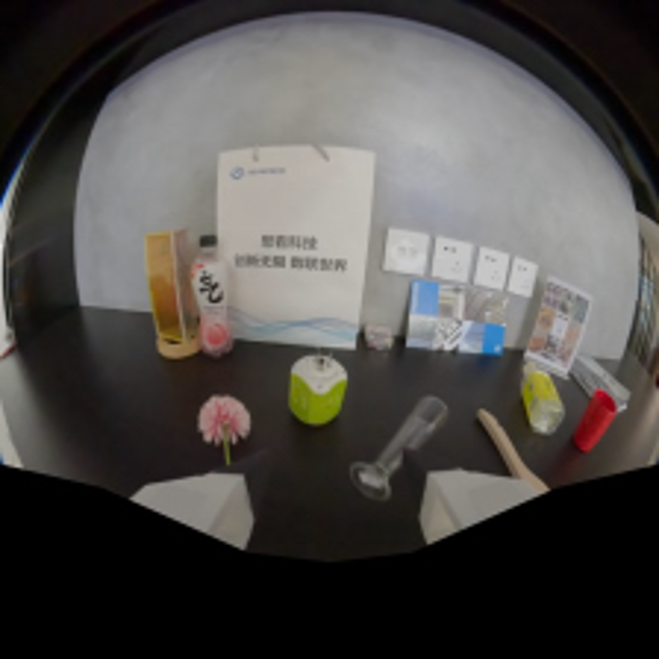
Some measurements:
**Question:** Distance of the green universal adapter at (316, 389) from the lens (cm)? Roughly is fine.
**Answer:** 27cm.

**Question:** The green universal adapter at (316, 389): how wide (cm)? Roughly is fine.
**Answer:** 6cm.

